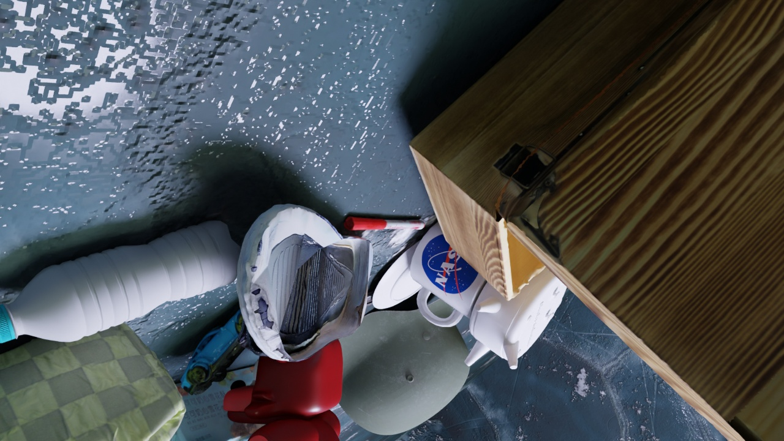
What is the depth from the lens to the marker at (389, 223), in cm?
56.4
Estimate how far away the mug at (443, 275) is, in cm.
67.1
